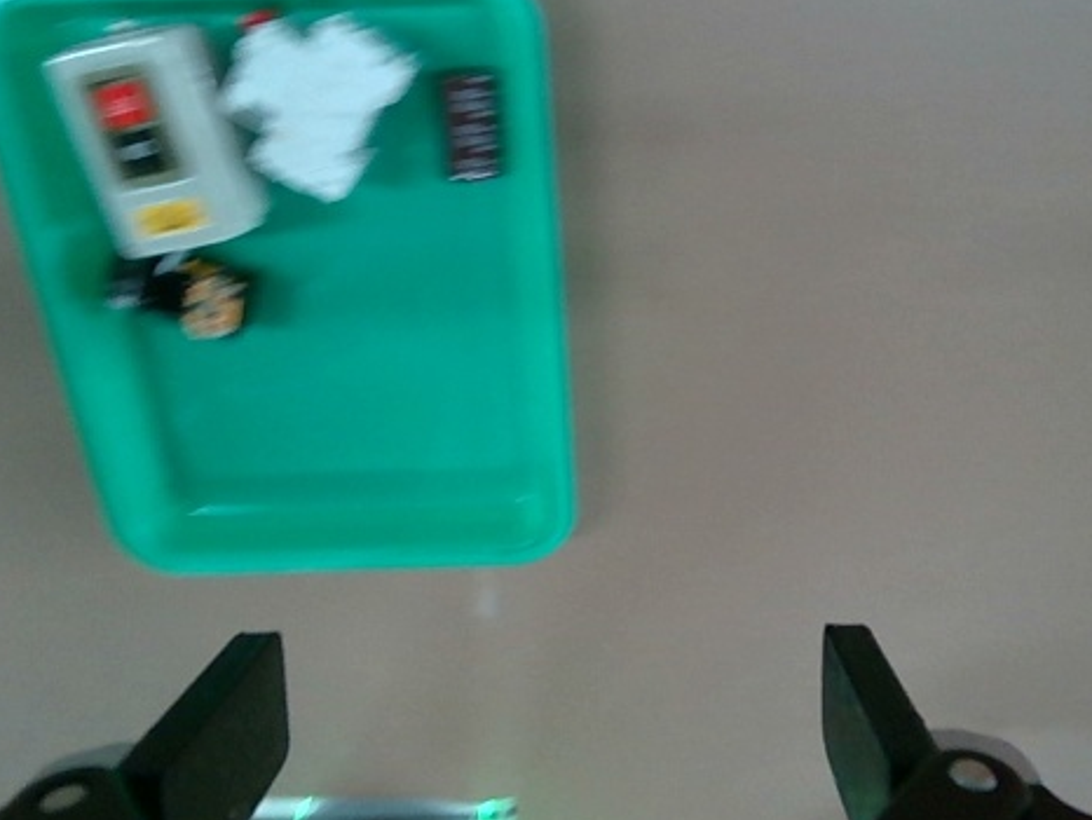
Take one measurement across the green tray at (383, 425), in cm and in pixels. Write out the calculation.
Physical span ≈ 26.5 cm
Edges: (34, 280), (559, 252)
Apparent span = √((559 - 34)² + (280 - 252)²) = 526 px
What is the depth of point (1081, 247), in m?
0.485
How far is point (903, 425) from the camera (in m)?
0.527
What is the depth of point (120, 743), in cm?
62.0
